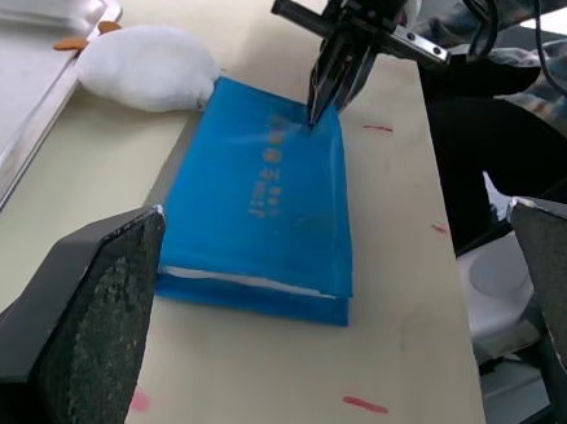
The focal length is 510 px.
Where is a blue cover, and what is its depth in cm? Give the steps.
Location: (256, 203)
Edge pixels: (174, 184), (346, 211)
Span in the image = √((346 − 174)² + (211 − 184)²) = 174 px
True span ≈ 8.1 cm
Depth = focal length × true span ÷ span in the image = 510 × 8.1 ÷ 174 = 23.7 cm
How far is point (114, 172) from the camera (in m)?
0.262
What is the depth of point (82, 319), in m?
0.064
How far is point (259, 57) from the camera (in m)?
0.395
